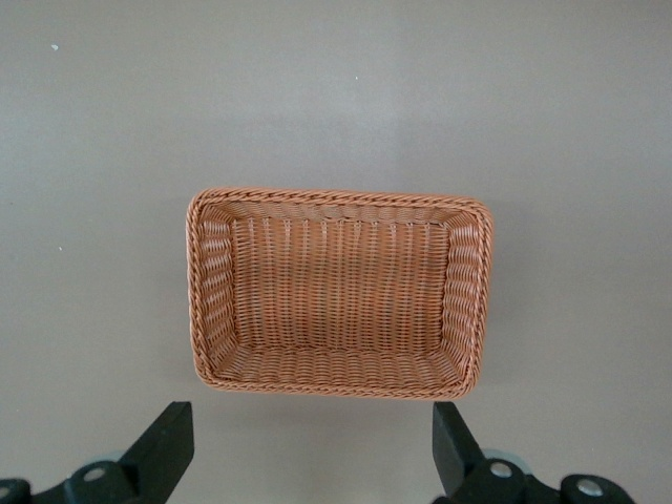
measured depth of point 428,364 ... 20.8 inches
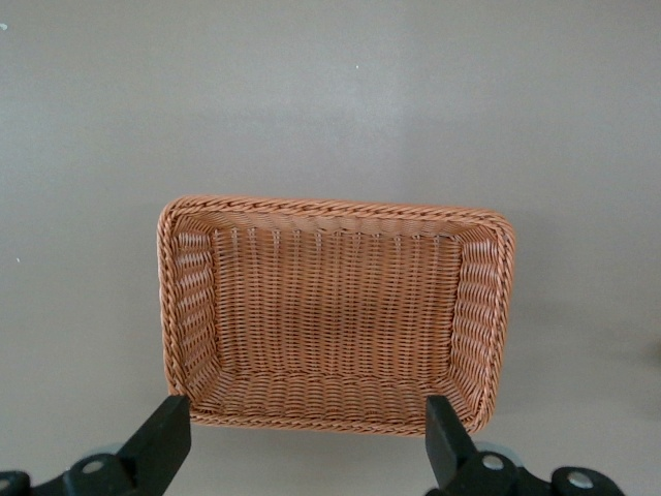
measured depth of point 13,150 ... 17.0 inches
